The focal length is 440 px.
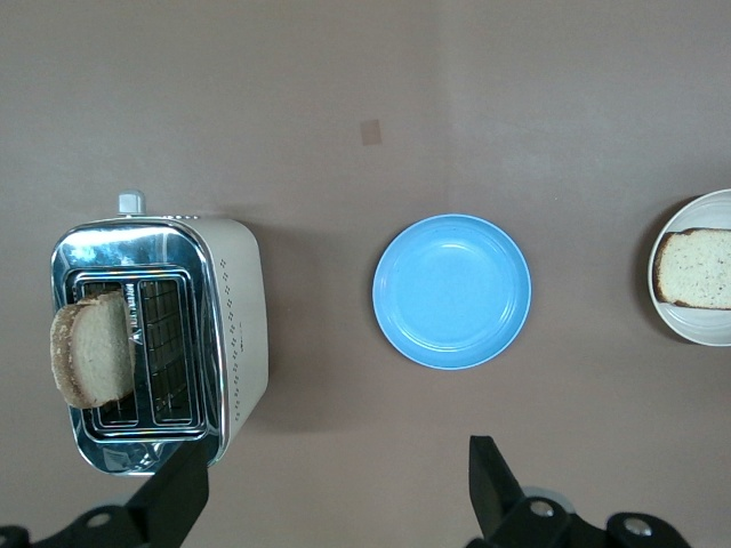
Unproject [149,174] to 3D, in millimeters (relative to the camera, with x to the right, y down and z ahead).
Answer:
(-283, -135, 566)

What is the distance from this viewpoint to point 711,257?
1.811 ft

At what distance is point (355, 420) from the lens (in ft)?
1.995

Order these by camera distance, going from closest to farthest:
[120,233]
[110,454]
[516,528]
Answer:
[516,528] → [120,233] → [110,454]

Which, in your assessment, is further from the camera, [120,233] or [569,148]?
[569,148]

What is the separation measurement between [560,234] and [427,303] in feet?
0.633

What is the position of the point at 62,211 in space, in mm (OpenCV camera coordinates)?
(-401, -88, 574)

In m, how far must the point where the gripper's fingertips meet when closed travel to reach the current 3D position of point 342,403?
0.455

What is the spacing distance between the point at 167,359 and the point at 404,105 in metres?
0.400

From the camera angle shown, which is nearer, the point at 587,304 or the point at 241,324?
the point at 241,324

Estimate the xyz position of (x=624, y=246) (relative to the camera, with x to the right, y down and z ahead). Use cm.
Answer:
(33.2, -4.3, 57.1)

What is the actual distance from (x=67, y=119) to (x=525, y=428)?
0.727 m

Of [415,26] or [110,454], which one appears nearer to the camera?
[110,454]

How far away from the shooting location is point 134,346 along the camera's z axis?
1.346 feet

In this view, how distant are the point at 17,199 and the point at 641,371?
857mm

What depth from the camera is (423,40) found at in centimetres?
53.9

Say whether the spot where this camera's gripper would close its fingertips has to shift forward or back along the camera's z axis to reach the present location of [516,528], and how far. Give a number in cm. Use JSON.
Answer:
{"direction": "back", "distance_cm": 6.7}

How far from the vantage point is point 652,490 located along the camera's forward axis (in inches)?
24.26

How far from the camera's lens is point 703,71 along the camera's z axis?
54.1cm

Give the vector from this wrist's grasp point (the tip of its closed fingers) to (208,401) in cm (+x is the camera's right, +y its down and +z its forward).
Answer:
(-14.2, 5.4, 25.5)

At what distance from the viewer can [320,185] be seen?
1.854ft

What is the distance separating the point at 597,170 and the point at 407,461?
1.518 feet

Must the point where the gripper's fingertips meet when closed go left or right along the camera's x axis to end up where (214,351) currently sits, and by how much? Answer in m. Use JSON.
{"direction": "left", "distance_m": 0.134}

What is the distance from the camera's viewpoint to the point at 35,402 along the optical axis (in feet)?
2.001

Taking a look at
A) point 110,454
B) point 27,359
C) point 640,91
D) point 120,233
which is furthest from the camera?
point 27,359

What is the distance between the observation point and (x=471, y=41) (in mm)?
539

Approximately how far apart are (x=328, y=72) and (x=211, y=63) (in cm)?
14.5
